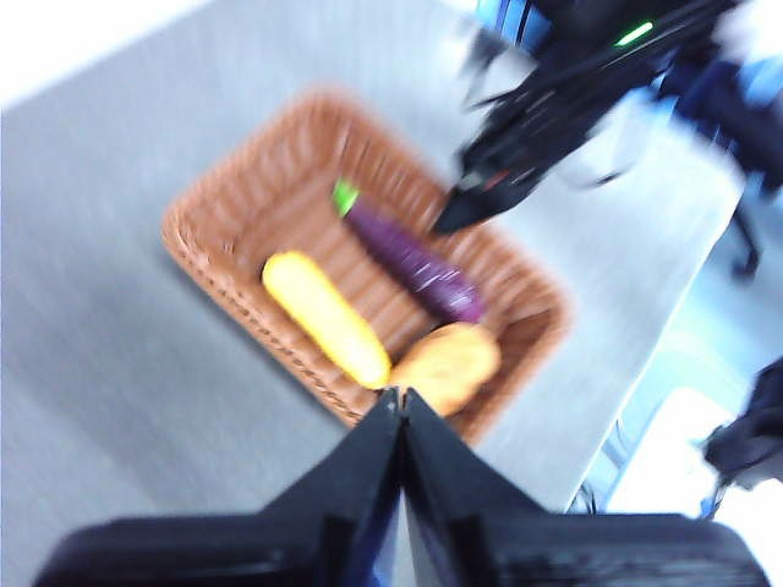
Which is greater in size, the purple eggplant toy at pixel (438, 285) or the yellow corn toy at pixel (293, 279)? purple eggplant toy
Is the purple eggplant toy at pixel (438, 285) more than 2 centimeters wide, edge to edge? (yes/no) Yes
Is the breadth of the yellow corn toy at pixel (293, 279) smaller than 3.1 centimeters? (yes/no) No
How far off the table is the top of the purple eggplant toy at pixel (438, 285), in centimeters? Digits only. 5.0
